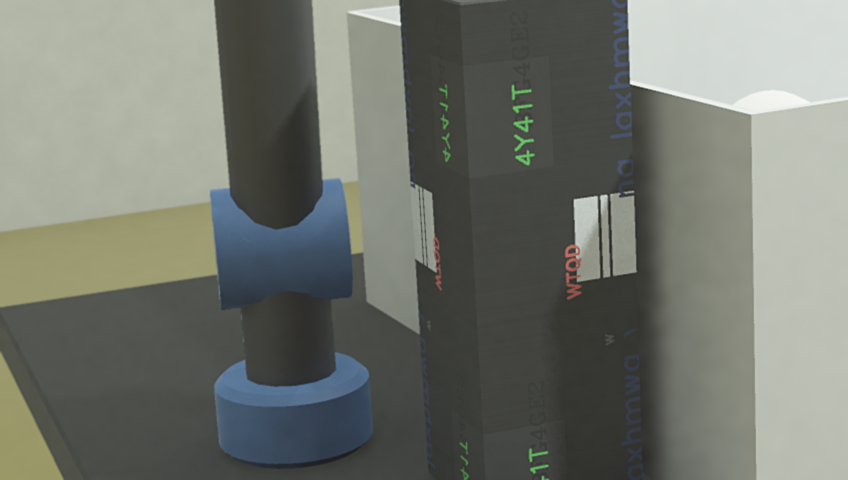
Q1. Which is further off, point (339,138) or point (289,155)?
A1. point (339,138)

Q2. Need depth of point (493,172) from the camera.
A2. ~699 millimeters

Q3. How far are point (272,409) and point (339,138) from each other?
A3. ~3720 millimeters

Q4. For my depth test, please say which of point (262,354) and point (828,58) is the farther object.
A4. point (828,58)

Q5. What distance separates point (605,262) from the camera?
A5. ~725 millimeters

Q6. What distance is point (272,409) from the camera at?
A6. ~801 millimeters

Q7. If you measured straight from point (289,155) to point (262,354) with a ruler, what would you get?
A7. ~95 millimeters

